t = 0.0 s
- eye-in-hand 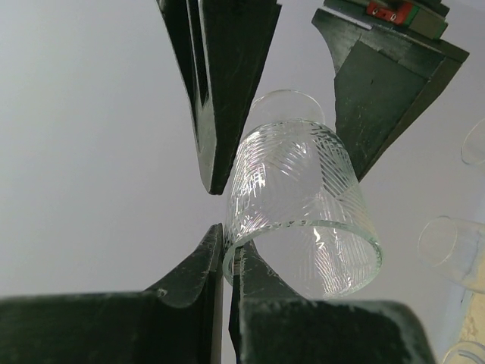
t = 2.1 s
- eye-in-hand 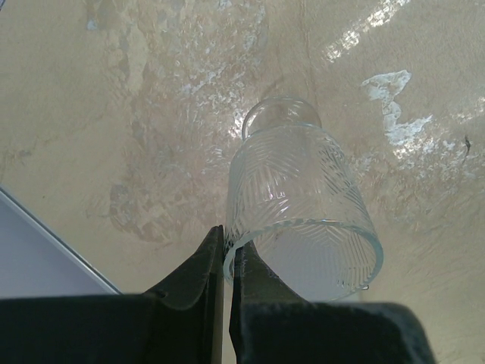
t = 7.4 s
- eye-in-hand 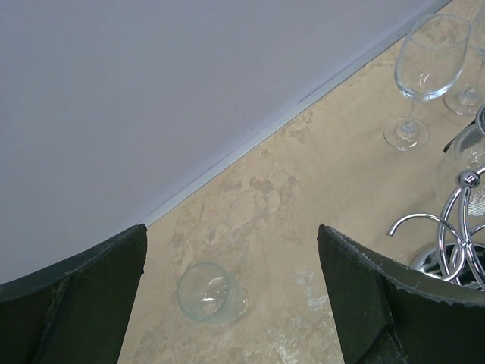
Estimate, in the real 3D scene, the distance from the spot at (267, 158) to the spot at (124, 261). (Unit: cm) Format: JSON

{"value_cm": 45.1}

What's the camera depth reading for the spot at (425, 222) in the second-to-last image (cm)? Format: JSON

{"value_cm": 25.5}

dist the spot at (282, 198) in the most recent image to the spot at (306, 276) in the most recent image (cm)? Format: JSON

{"value_cm": 13.4}

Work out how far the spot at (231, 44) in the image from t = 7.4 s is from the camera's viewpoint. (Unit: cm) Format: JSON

{"value_cm": 44.7}

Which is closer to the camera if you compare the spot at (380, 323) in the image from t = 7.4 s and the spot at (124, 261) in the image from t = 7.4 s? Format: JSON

{"value": "spot at (380, 323) in the image from t = 7.4 s"}

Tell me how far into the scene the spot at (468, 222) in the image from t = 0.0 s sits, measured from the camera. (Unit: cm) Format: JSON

{"value_cm": 54.1}

